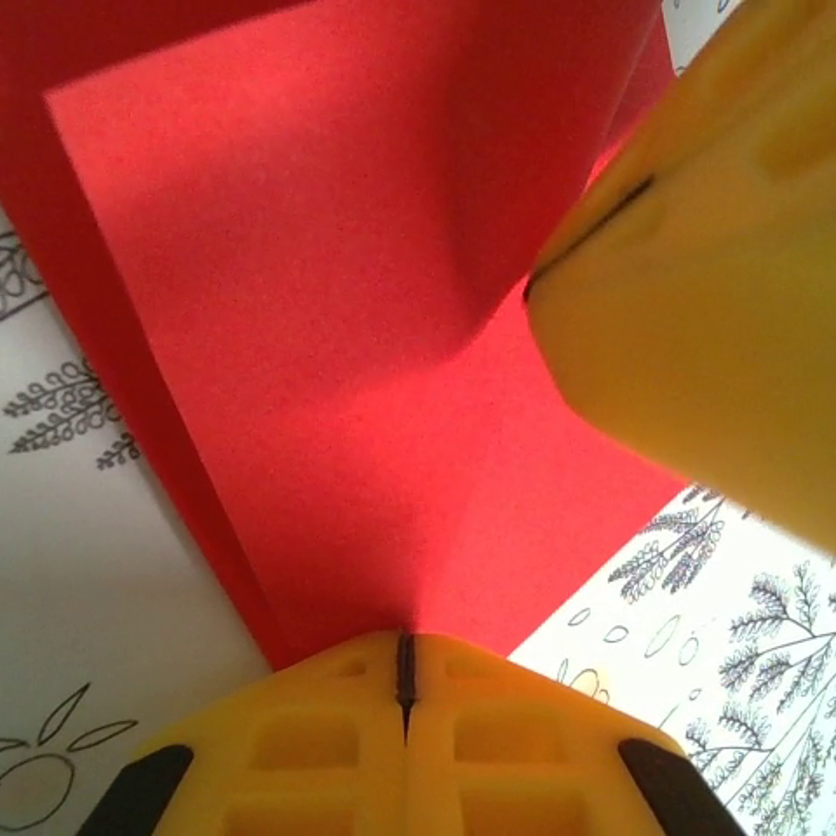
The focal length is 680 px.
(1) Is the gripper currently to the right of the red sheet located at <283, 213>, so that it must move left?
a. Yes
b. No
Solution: a.
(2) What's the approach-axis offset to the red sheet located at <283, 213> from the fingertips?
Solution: 0.005 meters.
